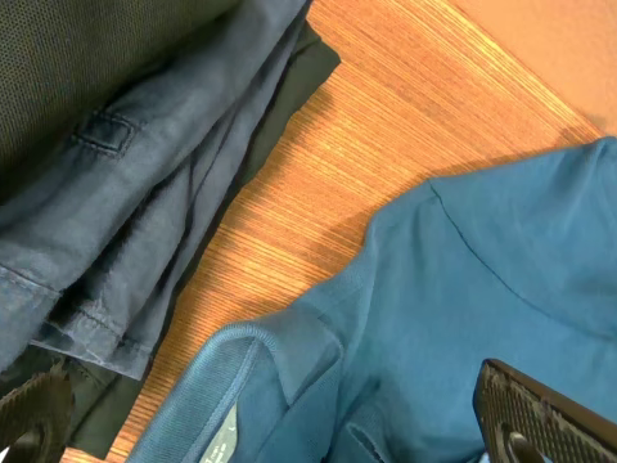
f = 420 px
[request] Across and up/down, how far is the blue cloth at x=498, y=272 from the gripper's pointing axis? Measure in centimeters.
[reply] Aligning the claw with the blue cloth at x=498, y=272 in the tool frame takes 16.7 cm right and 9.2 cm down.
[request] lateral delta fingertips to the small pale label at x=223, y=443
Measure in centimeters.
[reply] The left-right offset of the small pale label at x=223, y=443 with respect to the end effector is 3.0 cm left.
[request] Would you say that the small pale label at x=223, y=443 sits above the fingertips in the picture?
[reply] No.
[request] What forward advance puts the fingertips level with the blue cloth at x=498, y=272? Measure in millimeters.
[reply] The axial distance from the jaws to the blue cloth at x=498, y=272 is 198 mm.
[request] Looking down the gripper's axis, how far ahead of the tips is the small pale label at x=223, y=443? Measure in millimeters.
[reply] Depth-wise, along the approach, the small pale label at x=223, y=443 lies in front of the fingers by 86 mm.
